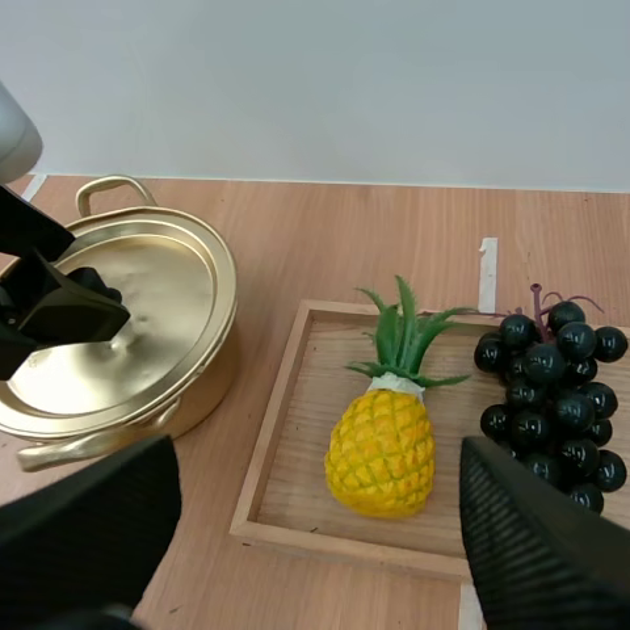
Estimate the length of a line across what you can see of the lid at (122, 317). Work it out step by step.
Physical size ~ 16.3 cm
Opposite edges: (38, 438), (193, 216)
Size in the image = sqrt((193 - 38)**2 + (438 - 216)**2) = 271 px
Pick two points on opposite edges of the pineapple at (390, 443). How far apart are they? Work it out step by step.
Physical size ~ 11.1 cm
Opposite edges: (375, 516), (418, 317)
Size in the image = sqrt((418 - 375)**2 + (516 - 317)**2) = 204 px
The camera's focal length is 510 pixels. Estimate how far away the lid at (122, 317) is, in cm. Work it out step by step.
Distance from the camera = focal length * physical size / size in the image = 510 * 16.3 / 271 = 30.7 cm
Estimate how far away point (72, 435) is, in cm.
25.8
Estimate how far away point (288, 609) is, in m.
0.272
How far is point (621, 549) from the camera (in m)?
0.067
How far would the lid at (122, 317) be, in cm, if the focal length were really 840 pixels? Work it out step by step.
Distance from the camera = focal length * physical size / size in the image = 840 * 16.3 / 271 = 50.5 cm
